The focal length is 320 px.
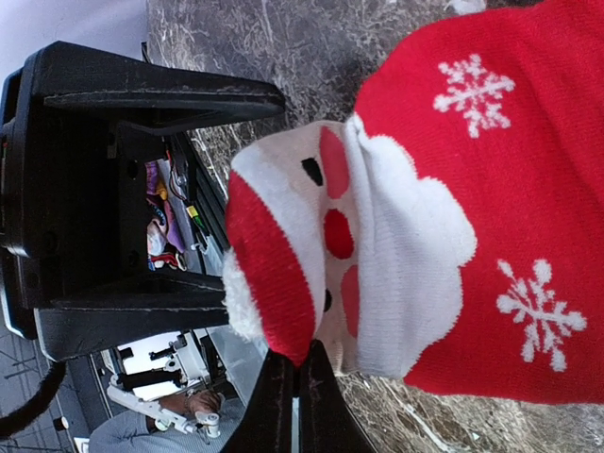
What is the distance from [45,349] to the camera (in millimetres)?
77

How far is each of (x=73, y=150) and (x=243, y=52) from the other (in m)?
0.11

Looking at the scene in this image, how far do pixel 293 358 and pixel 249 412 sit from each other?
2.5 cm

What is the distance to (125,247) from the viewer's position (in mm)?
127

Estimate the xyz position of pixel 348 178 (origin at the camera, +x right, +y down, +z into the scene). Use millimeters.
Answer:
(15, -13, 85)

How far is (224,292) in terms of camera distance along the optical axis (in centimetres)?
8.9

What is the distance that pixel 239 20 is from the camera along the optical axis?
0.15 metres

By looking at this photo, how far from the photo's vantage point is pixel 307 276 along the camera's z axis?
0.08 m

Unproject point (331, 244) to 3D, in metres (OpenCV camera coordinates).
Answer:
(0.010, 0.005, 0.085)

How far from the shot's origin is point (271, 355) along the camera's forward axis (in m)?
0.07

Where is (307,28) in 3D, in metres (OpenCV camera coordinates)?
(0.006, -0.078, 0.111)

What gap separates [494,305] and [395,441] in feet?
0.46

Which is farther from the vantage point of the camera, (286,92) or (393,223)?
(286,92)

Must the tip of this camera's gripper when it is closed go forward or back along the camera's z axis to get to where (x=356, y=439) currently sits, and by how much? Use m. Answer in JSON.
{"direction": "back", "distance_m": 0.039}

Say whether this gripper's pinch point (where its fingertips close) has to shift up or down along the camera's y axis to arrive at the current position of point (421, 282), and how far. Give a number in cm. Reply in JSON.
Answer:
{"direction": "up", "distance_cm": 1.7}

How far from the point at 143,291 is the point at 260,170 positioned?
7.4 centimetres

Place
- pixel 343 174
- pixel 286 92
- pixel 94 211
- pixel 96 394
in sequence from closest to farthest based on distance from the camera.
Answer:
pixel 343 174, pixel 94 211, pixel 286 92, pixel 96 394

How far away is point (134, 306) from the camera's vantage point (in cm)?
8.0

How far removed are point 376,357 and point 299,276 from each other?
3.0 centimetres

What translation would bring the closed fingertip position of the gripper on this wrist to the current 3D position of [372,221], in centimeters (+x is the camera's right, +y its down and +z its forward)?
(1.9, -3.1, 0.1)

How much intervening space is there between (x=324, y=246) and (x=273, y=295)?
18 mm

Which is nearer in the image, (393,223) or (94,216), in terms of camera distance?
(393,223)

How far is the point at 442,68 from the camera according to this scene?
0.178 feet

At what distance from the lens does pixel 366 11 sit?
0.09m

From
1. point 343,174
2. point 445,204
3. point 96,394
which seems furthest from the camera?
point 96,394

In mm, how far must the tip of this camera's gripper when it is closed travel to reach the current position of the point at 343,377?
120

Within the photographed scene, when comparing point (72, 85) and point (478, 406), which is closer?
point (72, 85)
